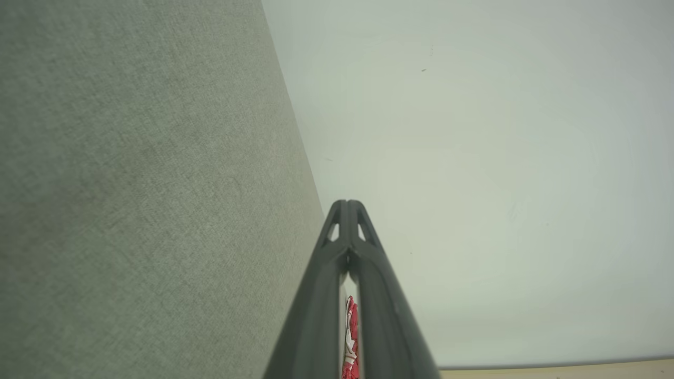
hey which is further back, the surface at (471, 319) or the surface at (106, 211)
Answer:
surface at (471, 319)
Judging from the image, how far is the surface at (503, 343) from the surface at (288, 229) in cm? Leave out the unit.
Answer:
121.2
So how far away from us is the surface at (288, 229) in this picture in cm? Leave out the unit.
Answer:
32.6
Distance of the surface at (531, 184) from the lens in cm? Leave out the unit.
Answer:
66.8
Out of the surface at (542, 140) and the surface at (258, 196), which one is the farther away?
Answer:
surface at (542, 140)
